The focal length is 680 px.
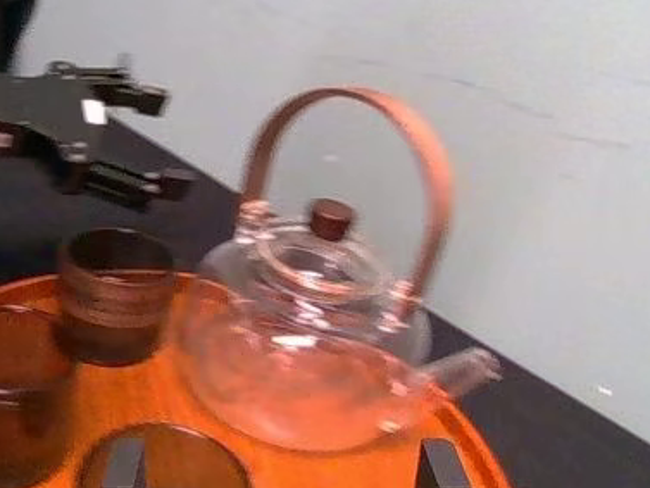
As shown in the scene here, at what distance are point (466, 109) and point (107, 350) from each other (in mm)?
339

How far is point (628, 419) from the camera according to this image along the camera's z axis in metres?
0.502

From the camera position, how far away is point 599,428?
1.547ft

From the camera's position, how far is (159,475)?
27.7 cm

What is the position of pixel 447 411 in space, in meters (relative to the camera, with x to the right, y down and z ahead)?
(0.075, 0.104, 0.427)

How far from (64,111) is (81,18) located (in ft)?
2.076

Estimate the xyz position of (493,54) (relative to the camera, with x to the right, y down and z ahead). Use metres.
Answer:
(0.128, -0.146, 0.537)

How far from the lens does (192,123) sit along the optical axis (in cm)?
79.3

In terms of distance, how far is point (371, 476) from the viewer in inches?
14.32

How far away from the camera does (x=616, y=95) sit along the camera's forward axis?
19.02 inches

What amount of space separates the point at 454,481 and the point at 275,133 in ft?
0.874

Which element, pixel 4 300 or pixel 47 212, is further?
pixel 47 212

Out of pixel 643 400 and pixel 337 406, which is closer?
pixel 337 406

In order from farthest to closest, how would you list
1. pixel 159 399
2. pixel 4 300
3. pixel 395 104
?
1. pixel 4 300
2. pixel 159 399
3. pixel 395 104

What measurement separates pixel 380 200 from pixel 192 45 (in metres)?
0.317

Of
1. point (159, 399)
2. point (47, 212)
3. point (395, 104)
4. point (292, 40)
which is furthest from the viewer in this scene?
point (292, 40)

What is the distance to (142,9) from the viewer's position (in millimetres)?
832

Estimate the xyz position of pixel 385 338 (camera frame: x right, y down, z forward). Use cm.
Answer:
(3.0, 4.9, 35.6)

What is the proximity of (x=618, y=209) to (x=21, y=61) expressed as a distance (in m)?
0.949

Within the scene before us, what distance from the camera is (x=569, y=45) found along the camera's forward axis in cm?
50.0

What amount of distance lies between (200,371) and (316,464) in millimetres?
81

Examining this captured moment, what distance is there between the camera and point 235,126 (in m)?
0.741

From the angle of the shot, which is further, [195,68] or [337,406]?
[195,68]
